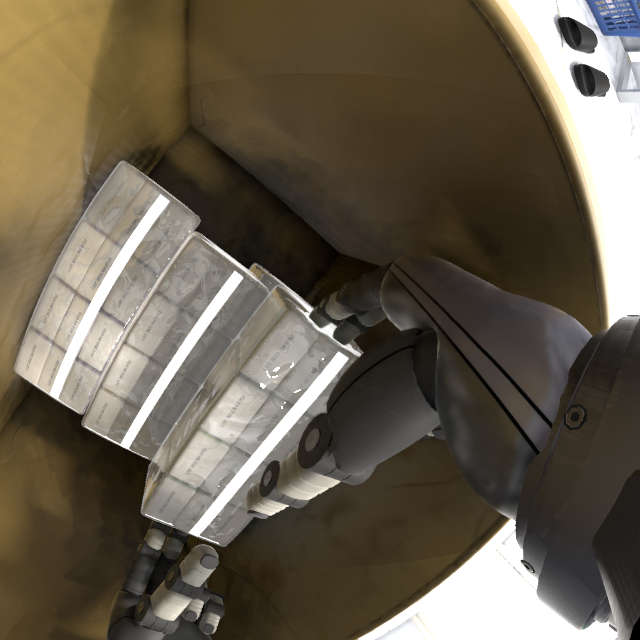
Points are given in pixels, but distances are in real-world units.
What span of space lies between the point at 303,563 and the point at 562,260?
24.0cm

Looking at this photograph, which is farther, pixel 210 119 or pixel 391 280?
pixel 210 119

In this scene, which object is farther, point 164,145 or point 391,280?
point 164,145

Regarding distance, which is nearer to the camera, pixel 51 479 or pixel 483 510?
pixel 483 510

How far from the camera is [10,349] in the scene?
6.50 inches

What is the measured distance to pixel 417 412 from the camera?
0.241 ft

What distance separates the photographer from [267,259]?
38.1 cm

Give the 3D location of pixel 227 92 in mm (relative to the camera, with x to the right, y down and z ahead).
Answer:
(-61, -149, 163)

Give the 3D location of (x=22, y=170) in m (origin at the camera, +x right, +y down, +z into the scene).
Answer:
(-0.122, -0.062, 0.077)

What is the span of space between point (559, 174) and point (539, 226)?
0.030 meters

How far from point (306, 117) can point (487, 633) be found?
2617mm

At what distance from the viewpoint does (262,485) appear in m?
0.116

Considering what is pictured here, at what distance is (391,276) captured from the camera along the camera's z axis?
0.115m

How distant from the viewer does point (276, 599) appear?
0.170 metres

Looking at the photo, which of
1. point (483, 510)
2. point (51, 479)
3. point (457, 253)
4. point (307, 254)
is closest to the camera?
point (483, 510)

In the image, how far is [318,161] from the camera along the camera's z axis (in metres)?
0.187

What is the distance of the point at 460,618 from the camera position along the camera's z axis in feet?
4.290

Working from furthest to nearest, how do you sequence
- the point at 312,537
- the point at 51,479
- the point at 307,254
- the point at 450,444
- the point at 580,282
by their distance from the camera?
the point at 307,254, the point at 51,479, the point at 312,537, the point at 580,282, the point at 450,444

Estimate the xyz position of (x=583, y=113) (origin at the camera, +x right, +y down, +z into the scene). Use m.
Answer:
(0.769, -0.602, 0.543)

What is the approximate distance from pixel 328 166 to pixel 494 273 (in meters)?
0.120

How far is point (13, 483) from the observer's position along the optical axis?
17.2 centimetres

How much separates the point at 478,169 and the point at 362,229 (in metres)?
0.165

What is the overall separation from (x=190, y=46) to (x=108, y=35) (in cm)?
8.1
